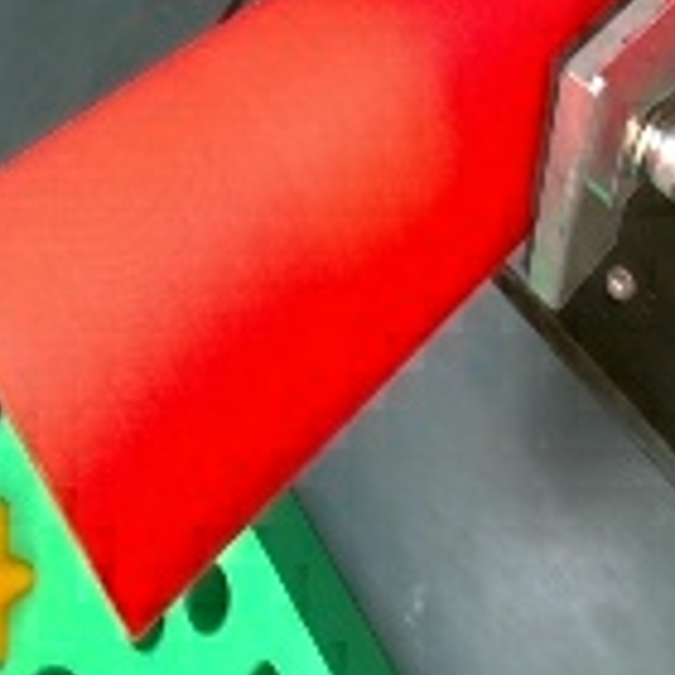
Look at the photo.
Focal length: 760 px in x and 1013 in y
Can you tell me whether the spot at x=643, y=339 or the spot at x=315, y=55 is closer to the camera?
the spot at x=315, y=55
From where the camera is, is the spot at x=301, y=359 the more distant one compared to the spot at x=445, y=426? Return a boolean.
false
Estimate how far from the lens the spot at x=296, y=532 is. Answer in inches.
13.1 in
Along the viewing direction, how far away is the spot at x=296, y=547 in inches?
12.9 in
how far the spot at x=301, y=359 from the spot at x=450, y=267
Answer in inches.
1.2 in
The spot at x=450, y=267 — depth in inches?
4.8 in
